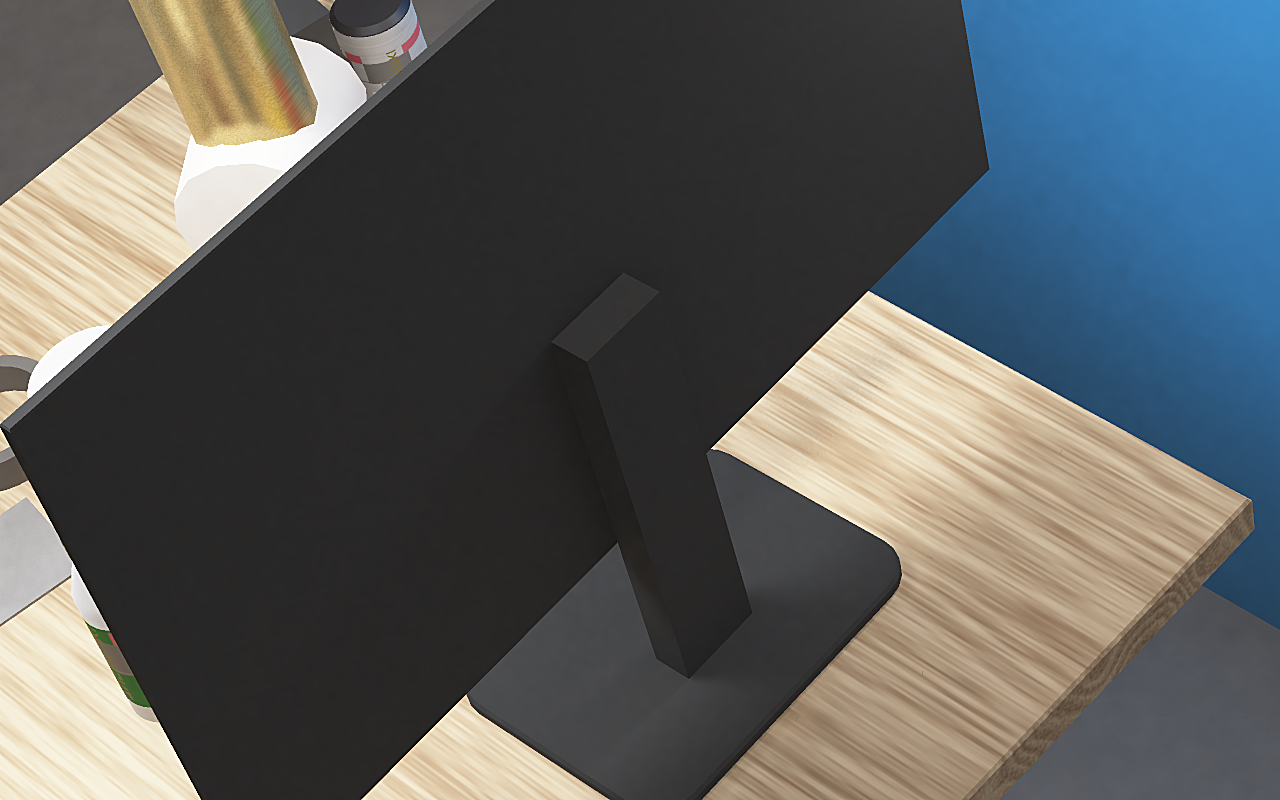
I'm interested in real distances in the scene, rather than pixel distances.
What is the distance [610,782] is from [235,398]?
0.408m

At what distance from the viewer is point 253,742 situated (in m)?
1.557

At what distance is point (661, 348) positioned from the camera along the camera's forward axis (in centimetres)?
162.9

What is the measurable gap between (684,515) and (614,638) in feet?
0.434

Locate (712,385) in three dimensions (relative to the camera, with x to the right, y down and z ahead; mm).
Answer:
(39, -8, 1727)

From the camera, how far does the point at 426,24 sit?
331.2cm

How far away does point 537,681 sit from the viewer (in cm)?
180.5

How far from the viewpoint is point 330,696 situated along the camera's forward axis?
1.588 metres

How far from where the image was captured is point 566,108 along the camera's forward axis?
1.533 m

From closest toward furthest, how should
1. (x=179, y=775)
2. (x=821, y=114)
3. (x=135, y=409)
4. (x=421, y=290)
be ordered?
(x=135, y=409) → (x=421, y=290) → (x=821, y=114) → (x=179, y=775)

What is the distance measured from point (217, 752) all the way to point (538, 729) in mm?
284

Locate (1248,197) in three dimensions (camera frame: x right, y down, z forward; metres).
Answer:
(0.424, -0.141, 2.226)

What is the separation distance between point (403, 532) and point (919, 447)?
410mm

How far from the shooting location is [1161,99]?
7.291 feet

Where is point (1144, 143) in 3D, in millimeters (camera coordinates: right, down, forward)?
(359, -182, 2274)

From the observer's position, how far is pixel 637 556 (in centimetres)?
171.4

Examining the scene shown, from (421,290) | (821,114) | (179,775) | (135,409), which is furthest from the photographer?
(179,775)

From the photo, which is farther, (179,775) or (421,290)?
(179,775)

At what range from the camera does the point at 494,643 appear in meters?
1.675

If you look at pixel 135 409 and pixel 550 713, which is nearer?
pixel 135 409

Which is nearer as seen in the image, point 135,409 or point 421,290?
point 135,409

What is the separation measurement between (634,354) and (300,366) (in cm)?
21.2

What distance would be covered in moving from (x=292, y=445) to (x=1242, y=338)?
3.476 ft
